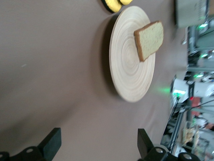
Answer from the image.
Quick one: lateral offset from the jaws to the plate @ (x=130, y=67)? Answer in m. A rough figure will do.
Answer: Something like 0.09 metres right.
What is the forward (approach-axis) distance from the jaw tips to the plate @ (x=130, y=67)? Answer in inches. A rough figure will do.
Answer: I'd say 11 inches.
